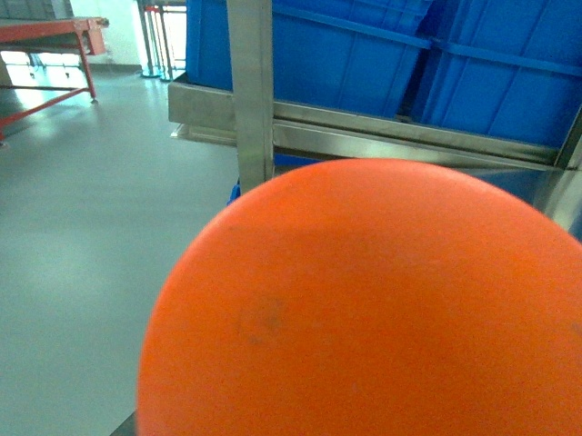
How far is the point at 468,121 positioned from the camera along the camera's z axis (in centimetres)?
73.2

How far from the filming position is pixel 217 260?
0.070 m

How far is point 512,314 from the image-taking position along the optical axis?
0.204 ft

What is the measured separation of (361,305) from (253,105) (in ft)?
1.969

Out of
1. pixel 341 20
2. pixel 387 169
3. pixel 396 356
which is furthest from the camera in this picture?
pixel 341 20

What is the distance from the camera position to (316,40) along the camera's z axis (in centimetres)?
69.7

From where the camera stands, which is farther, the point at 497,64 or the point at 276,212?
the point at 497,64

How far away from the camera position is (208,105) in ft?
2.159

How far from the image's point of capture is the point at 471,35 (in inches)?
25.52

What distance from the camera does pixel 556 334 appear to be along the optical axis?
0.061m

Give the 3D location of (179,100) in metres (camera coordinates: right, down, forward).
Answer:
(-0.209, -0.223, 0.653)

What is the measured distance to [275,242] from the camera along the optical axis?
0.230ft

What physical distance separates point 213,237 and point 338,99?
0.743 metres

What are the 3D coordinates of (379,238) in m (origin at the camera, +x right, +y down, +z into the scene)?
(0.015, 0.003, 0.068)

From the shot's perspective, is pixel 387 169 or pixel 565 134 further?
pixel 565 134

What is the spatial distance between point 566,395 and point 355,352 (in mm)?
34

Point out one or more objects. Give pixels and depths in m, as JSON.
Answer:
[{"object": "orange capacitor", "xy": [365, 308], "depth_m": 0.063}]
